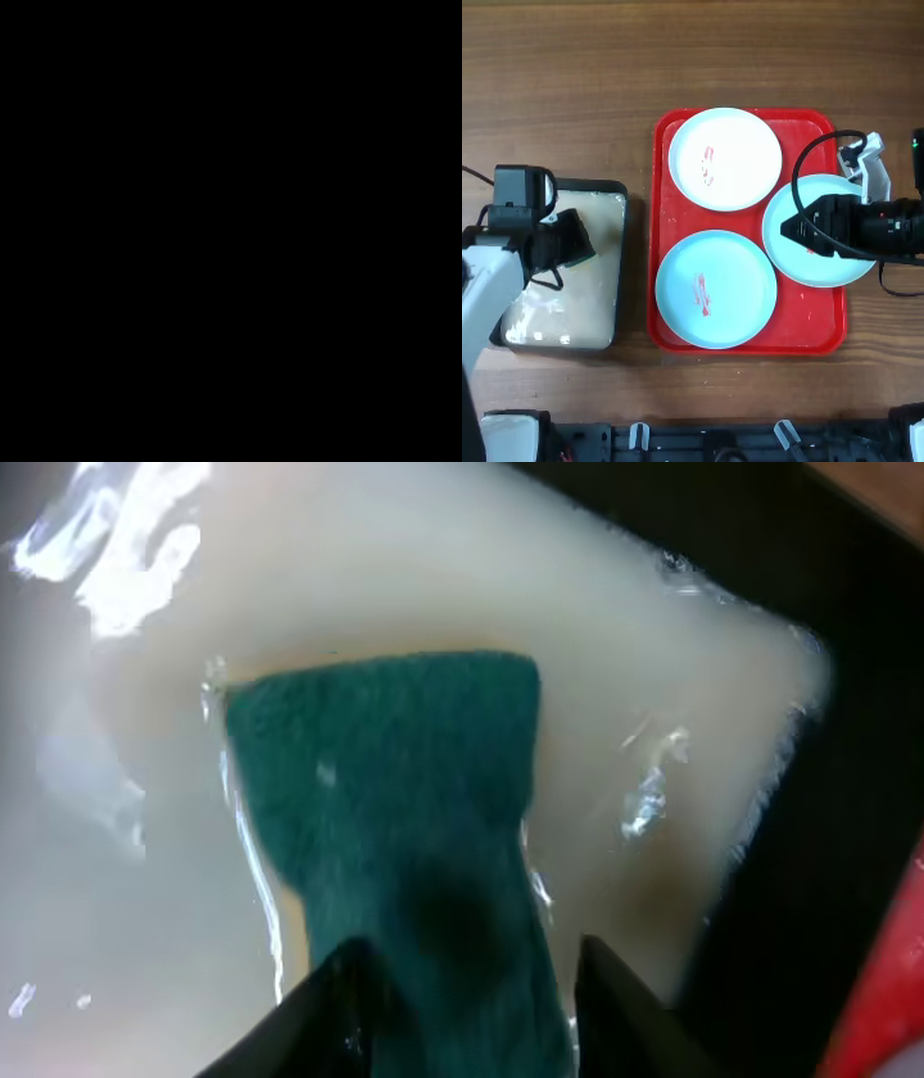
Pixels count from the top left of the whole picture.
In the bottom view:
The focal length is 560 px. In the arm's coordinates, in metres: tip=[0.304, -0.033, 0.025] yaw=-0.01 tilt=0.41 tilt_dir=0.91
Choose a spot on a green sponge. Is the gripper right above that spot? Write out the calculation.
Green sponge: at (391, 788)
Going straight down, the gripper lands at: (463, 947)
Offset right in the image: about -0.011 m
Offset up in the image: about 0.029 m
Image right, in the arm's axes = (cos(yaw), sin(yaw)) = (cos(-0.01), sin(-0.01)) = (1.000, -0.010)
Image up, in the arm's axes = (-sin(yaw), cos(yaw)) = (0.010, 1.000)
Move = offset right * image right + offset up * image up = -0.011 * (1.000, -0.010) + 0.029 * (0.010, 1.000) = (-0.011, 0.029) m
New position = tip + move = (0.304, -0.033) + (-0.011, 0.029) = (0.293, -0.004) m
Length of the move = sqrt((-0.011)^2 + 0.029^2) = 0.031 m
Lined up (within 0.02 m)? 0.031 >= 0.02, so no
